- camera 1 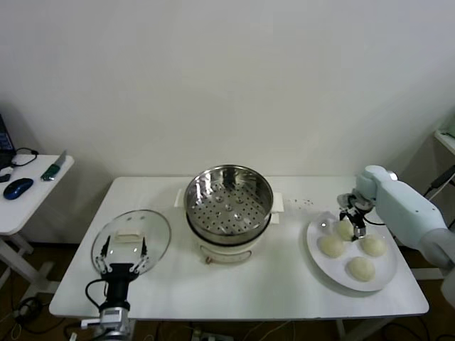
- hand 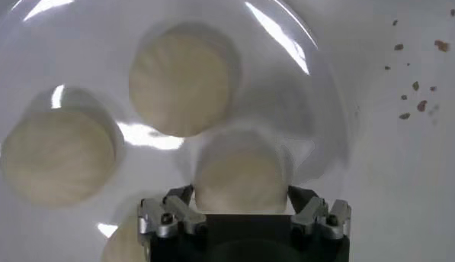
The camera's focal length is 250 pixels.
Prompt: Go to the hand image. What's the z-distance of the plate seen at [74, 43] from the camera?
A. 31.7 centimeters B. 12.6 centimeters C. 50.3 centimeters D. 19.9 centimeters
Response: D. 19.9 centimeters

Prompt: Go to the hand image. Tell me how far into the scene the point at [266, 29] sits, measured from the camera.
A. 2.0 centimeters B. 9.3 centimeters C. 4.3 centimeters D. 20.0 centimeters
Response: D. 20.0 centimeters

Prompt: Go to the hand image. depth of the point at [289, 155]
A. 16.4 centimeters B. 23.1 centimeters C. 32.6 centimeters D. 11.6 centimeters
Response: B. 23.1 centimeters

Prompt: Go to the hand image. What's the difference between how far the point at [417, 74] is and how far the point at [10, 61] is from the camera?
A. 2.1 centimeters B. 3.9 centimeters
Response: B. 3.9 centimeters

